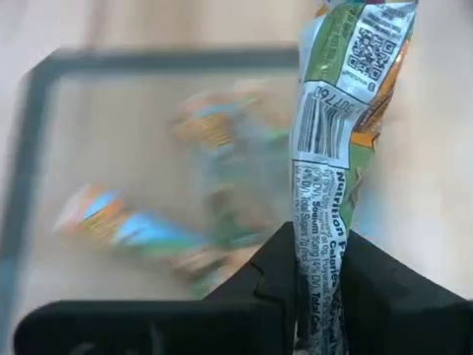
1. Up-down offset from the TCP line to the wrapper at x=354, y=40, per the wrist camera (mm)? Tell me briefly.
Just 60 mm up.
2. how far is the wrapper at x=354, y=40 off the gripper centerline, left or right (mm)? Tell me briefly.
Around 7 mm to the right.
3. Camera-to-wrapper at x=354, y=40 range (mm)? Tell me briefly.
77 mm from the camera.
